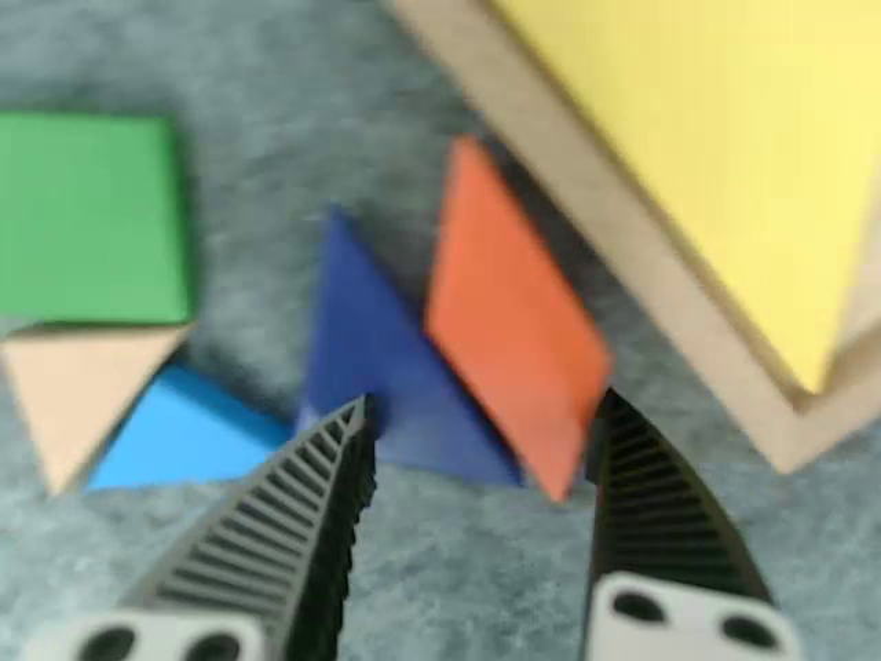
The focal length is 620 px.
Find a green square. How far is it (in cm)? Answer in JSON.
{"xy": [92, 230], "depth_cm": 10.6}
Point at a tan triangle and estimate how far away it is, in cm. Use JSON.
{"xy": [77, 378], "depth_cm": 11.4}
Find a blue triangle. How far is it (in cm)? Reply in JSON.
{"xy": [372, 347], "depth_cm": 11.5}
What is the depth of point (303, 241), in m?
0.116
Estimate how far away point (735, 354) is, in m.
0.114
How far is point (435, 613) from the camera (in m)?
0.149
